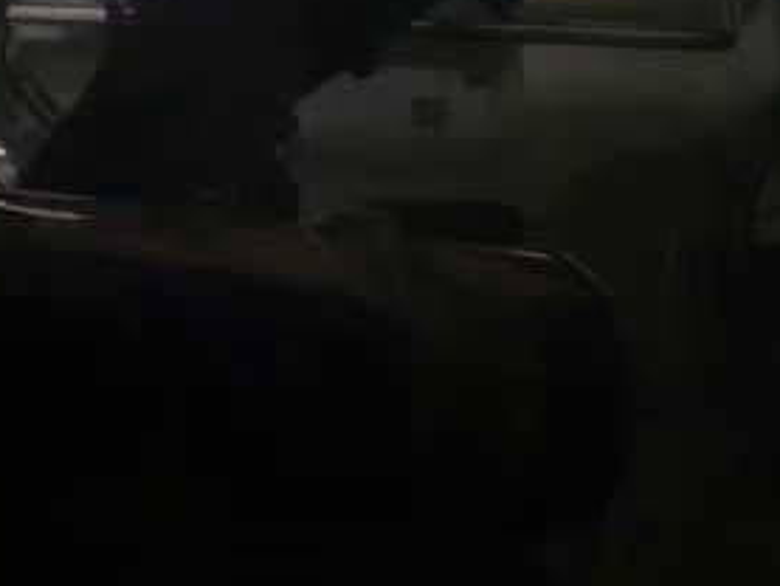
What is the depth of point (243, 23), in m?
0.342
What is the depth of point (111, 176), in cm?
36.3
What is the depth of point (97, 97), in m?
0.349
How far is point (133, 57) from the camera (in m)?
0.349
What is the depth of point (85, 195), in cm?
35.9
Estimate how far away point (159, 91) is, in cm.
33.5
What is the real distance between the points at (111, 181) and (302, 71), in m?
0.086
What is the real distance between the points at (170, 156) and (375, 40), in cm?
9.5
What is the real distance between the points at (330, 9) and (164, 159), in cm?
8.7
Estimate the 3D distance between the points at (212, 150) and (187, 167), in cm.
1.3
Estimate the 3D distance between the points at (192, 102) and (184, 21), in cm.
3.9
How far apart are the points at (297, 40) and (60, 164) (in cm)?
10.1
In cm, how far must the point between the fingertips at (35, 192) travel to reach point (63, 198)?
1.1
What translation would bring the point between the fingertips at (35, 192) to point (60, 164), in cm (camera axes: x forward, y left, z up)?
-1.2, -1.3, 1.0
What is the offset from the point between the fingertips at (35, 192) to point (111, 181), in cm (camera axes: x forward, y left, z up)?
0.4, -2.9, 0.5
